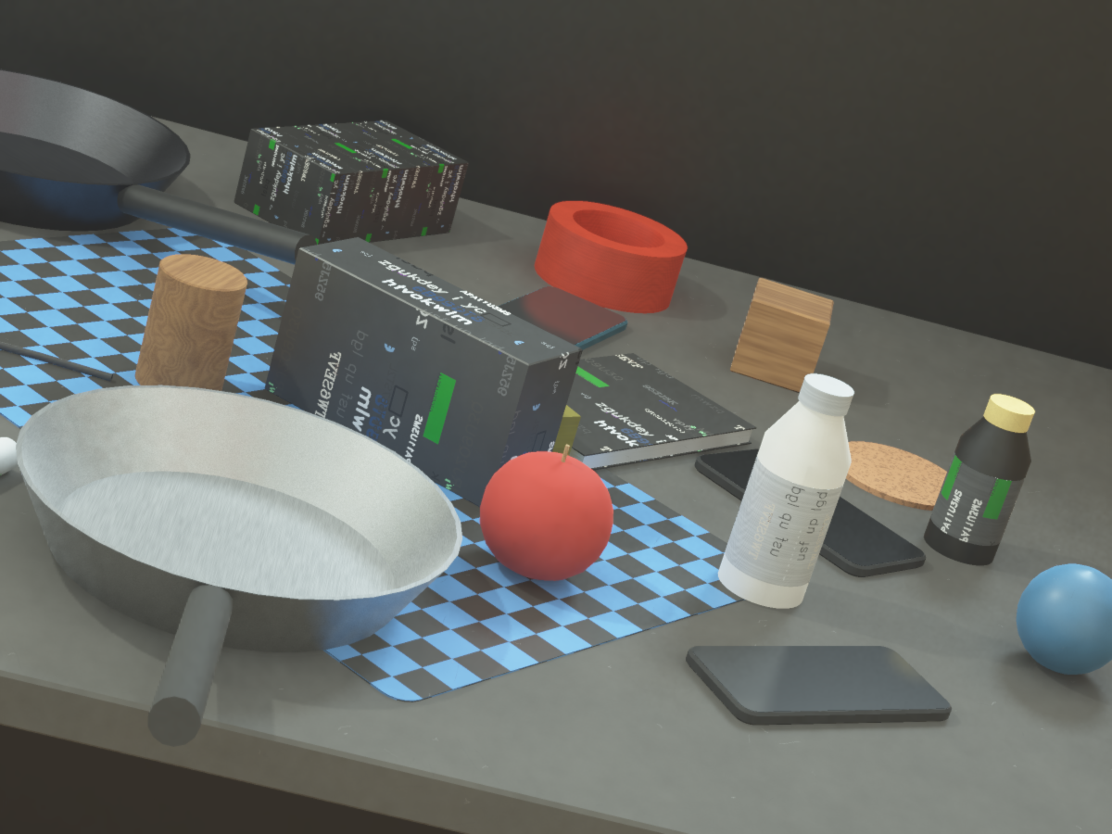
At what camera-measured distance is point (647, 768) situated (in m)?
1.174

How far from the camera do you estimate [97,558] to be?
1.147 m

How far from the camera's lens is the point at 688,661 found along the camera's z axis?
4.229ft

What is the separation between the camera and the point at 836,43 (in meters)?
1.919

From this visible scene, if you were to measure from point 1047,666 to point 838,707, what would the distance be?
7.55 inches

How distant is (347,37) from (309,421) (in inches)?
25.70

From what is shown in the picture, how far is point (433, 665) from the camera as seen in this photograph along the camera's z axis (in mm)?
1208

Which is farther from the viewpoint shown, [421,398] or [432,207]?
[432,207]

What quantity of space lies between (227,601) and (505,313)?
1.221 ft

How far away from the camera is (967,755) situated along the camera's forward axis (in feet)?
4.210

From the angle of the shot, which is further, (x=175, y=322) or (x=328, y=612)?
(x=175, y=322)

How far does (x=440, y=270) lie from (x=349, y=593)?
57.6 cm

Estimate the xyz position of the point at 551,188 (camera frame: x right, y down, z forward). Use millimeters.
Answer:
(-4, -193, 1966)

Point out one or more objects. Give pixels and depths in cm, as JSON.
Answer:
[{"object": "ball", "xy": [1067, 619], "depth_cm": 137.9}, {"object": "block", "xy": [782, 335], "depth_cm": 173.7}]

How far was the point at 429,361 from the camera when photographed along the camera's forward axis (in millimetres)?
1404

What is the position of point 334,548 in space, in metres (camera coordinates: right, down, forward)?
(-0.123, 0.073, 1.292)

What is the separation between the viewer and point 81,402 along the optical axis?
1.284 m

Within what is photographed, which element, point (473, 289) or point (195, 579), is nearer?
point (195, 579)
